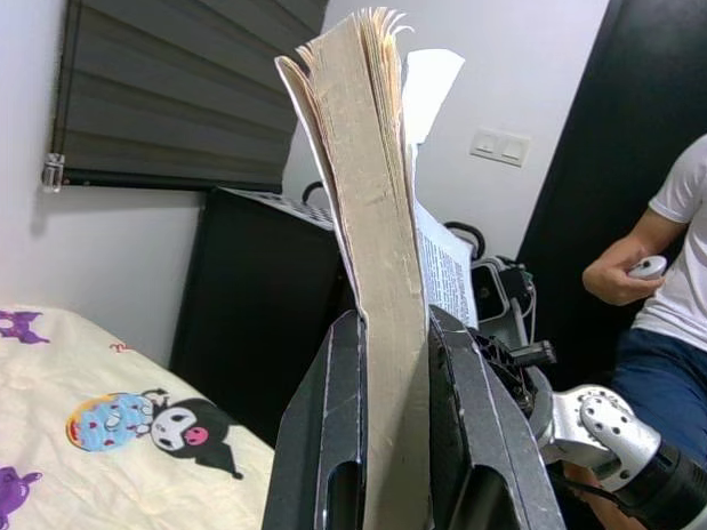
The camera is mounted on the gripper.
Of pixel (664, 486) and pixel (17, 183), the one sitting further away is pixel (17, 183).
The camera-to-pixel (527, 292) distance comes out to 34.5 cm.
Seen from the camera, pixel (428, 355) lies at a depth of 9.6 cm.
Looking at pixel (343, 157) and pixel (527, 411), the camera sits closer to pixel (343, 157).
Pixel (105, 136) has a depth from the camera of 101.1 cm.
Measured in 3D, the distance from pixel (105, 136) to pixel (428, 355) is 111.5 cm.
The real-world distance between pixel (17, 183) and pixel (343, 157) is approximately 105.7 cm.
